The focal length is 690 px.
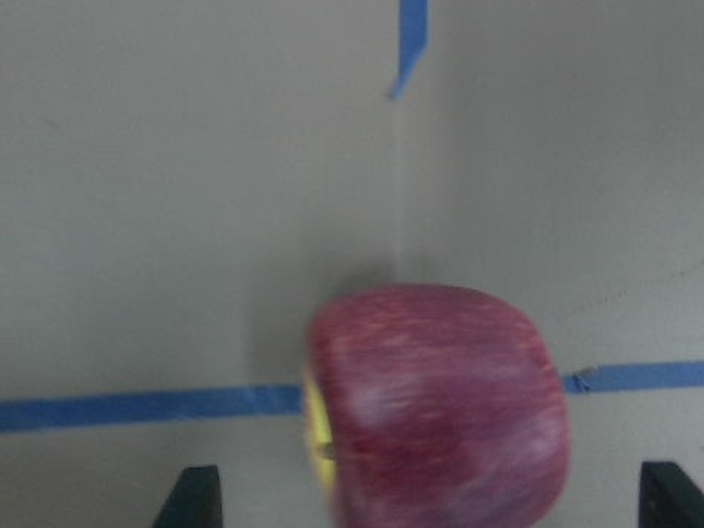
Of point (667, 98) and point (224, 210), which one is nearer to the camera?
point (224, 210)

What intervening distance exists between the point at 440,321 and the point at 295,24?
11.4cm

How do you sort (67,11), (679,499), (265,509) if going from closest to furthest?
(679,499)
(67,11)
(265,509)

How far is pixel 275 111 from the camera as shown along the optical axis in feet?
0.77

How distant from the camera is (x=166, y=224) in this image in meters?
0.23

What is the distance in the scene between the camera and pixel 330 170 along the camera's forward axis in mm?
238

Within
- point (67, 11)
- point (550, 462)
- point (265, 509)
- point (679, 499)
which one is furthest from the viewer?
point (265, 509)

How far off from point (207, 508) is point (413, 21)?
0.17 meters

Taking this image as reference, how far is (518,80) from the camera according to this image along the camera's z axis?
0.812 feet

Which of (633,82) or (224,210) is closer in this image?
(224,210)

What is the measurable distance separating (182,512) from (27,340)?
0.406 feet

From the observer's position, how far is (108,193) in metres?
0.23

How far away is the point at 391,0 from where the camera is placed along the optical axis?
0.24 m

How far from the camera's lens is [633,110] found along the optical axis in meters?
0.26

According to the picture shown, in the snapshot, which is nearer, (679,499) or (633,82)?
(679,499)

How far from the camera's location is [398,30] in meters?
0.24

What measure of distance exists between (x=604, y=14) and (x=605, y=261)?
93mm

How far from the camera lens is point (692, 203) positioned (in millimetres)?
263

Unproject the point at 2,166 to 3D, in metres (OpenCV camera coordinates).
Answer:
(-0.112, -0.031, 0.221)

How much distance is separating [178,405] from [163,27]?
127 millimetres

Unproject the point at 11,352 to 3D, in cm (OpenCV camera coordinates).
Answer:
(-11.0, 2.8, 22.6)

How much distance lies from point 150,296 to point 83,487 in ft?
0.22

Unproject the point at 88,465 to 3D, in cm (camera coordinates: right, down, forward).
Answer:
(-8.7, 6.6, 23.2)
